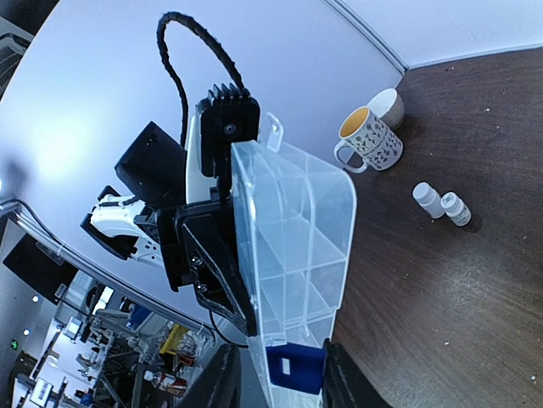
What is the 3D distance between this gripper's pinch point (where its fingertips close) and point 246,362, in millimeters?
600

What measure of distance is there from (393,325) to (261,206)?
380 mm

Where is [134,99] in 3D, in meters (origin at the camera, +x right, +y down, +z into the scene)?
(-0.355, -0.256, 0.634)

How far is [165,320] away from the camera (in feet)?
3.110

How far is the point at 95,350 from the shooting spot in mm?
3178

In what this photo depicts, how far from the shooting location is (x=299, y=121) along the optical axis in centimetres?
75.4

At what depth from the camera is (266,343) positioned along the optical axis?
0.285ft

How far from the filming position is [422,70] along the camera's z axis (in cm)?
66.3

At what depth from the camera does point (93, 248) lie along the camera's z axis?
68.3 cm

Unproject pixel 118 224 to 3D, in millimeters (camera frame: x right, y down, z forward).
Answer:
(-237, 34, 390)

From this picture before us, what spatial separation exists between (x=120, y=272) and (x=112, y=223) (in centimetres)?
40.5

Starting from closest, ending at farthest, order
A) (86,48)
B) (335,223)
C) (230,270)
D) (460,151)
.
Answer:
(335,223) → (230,270) → (460,151) → (86,48)

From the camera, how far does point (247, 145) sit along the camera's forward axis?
0.113 m

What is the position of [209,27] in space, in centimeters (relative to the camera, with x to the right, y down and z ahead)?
(-17.0, -45.0, 63.9)

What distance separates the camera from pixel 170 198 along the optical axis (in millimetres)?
247

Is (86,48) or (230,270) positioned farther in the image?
(86,48)

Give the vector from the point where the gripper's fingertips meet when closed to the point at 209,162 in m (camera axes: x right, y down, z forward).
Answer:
(-0.042, -0.078, 0.078)

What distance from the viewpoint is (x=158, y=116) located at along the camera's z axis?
66.0 cm

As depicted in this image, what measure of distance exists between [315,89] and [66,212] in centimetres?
76.4

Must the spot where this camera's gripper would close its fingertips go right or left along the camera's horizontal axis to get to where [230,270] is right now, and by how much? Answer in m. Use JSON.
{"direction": "left", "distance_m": 0.025}

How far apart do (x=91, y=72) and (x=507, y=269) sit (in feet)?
3.011

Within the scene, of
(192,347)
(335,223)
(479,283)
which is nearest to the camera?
(335,223)

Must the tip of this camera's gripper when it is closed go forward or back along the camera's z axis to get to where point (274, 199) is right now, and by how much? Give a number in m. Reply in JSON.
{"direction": "back", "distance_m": 0.018}

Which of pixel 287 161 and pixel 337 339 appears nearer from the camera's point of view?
pixel 287 161

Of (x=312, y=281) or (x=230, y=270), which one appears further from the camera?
(x=230, y=270)

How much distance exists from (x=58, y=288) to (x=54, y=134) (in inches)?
18.60

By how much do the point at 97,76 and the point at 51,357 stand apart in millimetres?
4053
